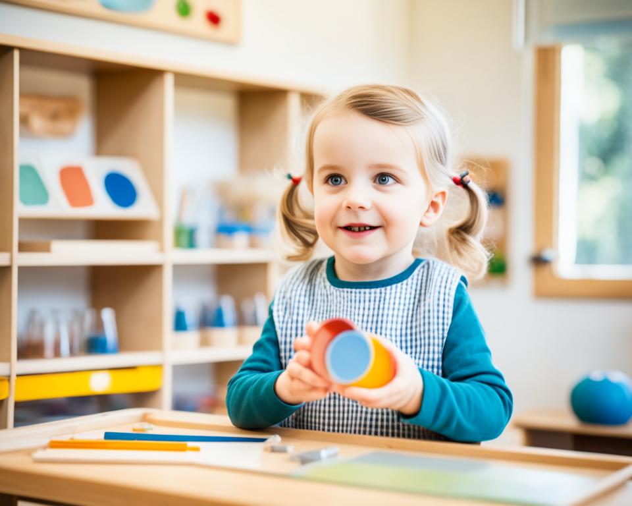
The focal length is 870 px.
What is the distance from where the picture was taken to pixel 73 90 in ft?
8.79

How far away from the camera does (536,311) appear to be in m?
3.66

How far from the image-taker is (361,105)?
3.93 ft

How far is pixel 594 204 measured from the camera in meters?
3.66

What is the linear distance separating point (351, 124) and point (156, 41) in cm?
186

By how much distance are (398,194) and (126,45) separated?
184 centimetres

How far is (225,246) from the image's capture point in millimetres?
2838

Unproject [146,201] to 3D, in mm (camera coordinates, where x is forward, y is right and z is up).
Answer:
(2535, -493, 150)

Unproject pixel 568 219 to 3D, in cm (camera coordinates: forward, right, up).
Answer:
(369, 107, 14)

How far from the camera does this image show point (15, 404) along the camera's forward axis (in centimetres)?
249

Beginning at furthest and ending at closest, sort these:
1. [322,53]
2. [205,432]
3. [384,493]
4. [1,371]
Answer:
1. [322,53]
2. [1,371]
3. [205,432]
4. [384,493]

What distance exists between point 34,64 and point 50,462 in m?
1.81

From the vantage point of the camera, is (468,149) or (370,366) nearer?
(370,366)

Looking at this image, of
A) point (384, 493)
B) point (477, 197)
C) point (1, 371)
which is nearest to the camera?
point (384, 493)

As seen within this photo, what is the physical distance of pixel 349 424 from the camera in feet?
4.00

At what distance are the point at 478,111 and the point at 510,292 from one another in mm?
803

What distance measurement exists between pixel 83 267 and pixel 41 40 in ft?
2.52

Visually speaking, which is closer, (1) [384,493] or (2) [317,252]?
(1) [384,493]

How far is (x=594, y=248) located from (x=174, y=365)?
71.8 inches

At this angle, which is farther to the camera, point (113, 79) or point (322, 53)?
point (322, 53)

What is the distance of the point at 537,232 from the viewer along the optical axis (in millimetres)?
3660

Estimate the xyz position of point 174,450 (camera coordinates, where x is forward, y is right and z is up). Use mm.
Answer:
(984, -159, -222)

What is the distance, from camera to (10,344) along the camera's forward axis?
2160 mm
